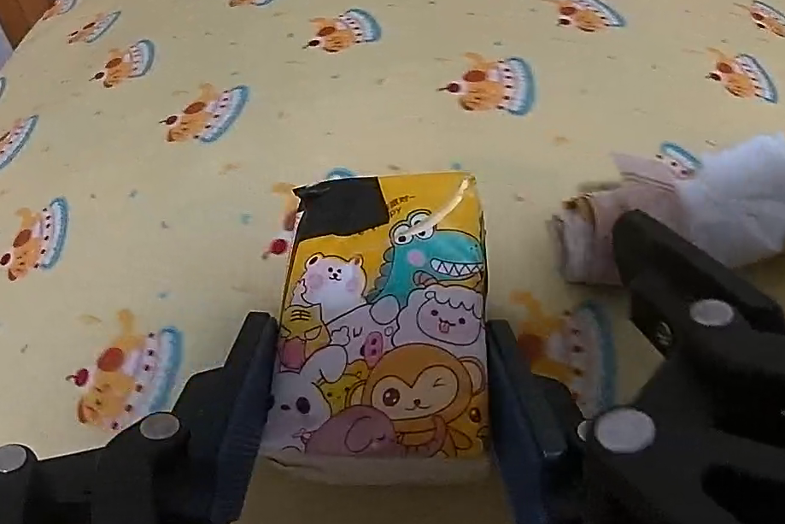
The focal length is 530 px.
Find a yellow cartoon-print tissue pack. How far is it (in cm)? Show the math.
Position in the image: (388, 323)
Edges: (280, 325), (485, 325)
Size in the image = 485 - 280 = 205 px
Real size ≈ 4.5 cm
Distance = focal length × real size / size in the image = 530 × 4.5 / 205 = 11.6 cm
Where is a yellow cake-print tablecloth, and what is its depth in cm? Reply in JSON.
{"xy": [453, 6], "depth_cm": 24.9}
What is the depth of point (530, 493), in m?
0.068
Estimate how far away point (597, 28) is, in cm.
22.2
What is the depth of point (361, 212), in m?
0.129
